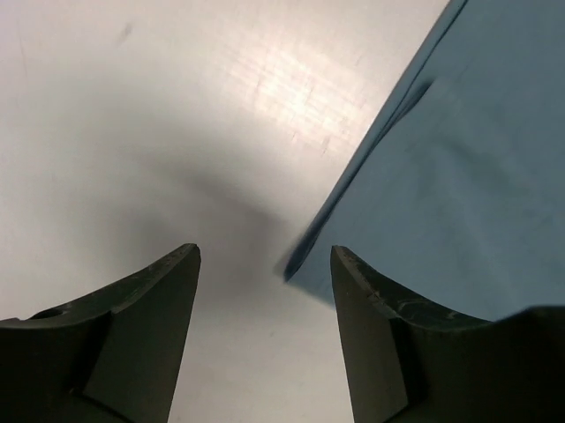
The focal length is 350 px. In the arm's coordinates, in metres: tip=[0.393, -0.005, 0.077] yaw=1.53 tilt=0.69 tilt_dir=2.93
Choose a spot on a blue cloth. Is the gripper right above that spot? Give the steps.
Blue cloth: pixel (448, 198)
Going straight down, the gripper lands at: (253, 220)
Error right in the image ~ 0.124 m
Error up in the image ~ 0.012 m
Image right, in the arm's axes = (cos(yaw), sin(yaw)) = (cos(1.53), sin(1.53)) = (0.041, 0.999)
Image up, in the arm's axes = (-sin(yaw), cos(yaw)) = (-0.999, 0.041)
Move = error right * image right + error up * image up = 0.124 * (0.041, 0.999) + 0.012 * (-0.999, 0.041) = (-0.007, 0.124) m
New position = tip + move = (0.393, -0.005) + (-0.007, 0.124) = (0.386, 0.119) m
Length of the move = sqrt((-0.007)**2 + 0.124**2) = 0.124 m
Lined up (within 0.02 m)? 0.124 >= 0.02, so no
